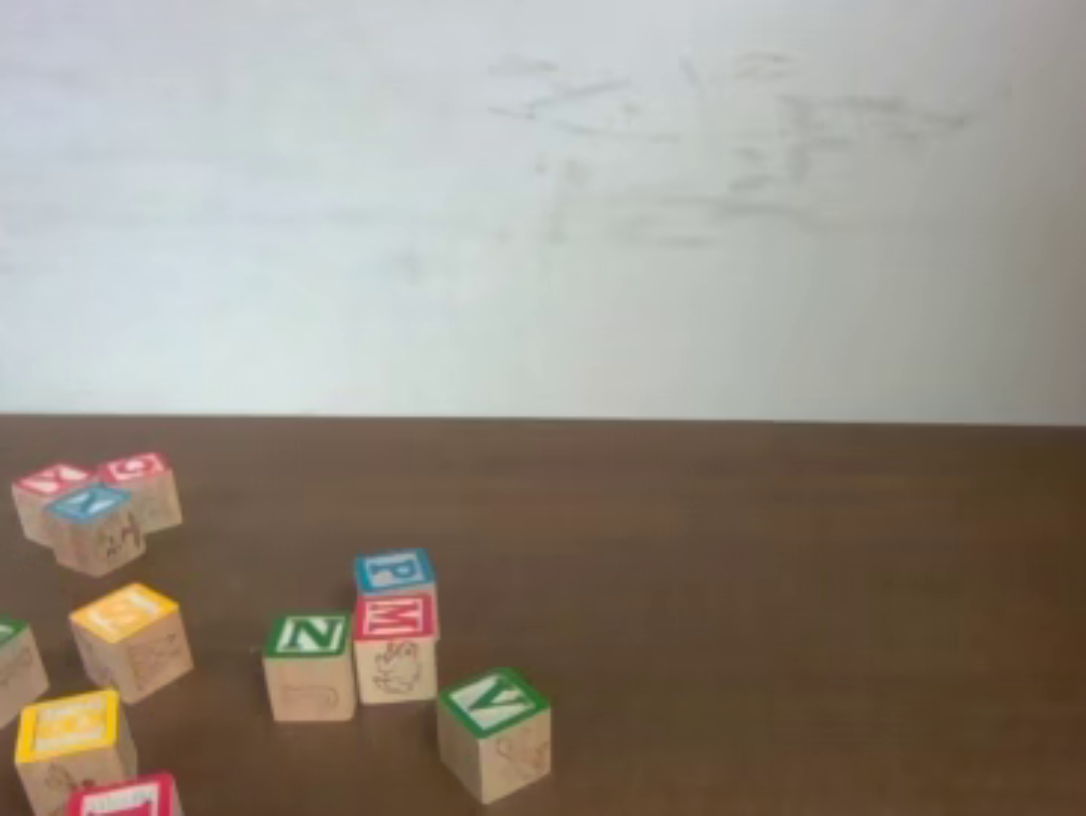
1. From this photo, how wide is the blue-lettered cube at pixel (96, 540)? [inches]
1.6
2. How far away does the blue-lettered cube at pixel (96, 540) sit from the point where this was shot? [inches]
17.7
